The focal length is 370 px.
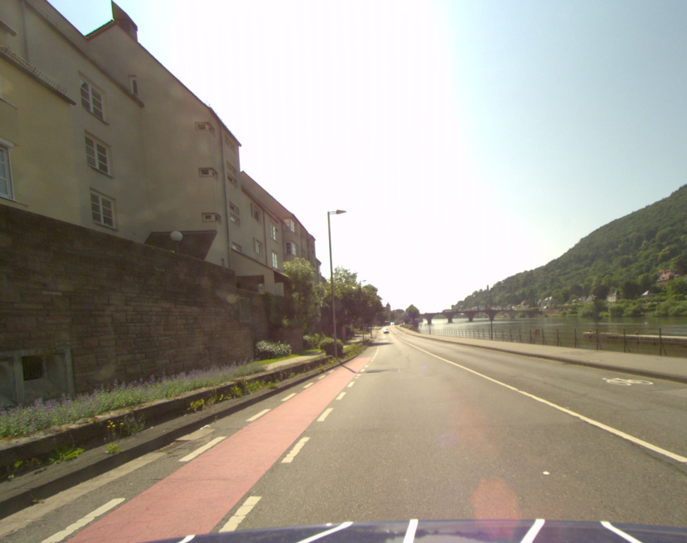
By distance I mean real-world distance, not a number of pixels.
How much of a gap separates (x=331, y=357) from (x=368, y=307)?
96.5 feet

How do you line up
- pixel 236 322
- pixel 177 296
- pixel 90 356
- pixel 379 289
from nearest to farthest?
pixel 90 356 → pixel 177 296 → pixel 236 322 → pixel 379 289

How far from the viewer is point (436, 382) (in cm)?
1056

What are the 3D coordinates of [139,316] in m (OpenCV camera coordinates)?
(-5.53, 1.35, 11.68)

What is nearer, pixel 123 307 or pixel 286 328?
pixel 123 307

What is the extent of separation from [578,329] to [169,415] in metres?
18.2

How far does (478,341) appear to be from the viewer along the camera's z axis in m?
31.3

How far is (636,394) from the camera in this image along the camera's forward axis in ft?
23.3

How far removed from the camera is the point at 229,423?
715 centimetres

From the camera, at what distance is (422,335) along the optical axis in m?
69.3

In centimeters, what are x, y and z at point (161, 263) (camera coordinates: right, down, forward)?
(-541, -11, 1303)

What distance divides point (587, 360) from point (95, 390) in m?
15.6

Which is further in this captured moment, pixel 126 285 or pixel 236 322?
pixel 236 322

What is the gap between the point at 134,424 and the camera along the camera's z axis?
5.74m

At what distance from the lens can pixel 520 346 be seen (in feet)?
72.2

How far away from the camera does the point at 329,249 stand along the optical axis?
2124 cm

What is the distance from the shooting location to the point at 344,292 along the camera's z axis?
49180 millimetres

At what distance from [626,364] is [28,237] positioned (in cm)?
1628

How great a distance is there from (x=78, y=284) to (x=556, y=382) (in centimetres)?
1245

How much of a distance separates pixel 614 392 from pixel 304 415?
23.8 ft

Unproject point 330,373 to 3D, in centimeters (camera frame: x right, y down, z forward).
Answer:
(-42, 412, 1499)

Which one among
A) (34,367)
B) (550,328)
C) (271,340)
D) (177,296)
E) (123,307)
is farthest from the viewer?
(271,340)

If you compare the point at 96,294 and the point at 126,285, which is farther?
the point at 126,285
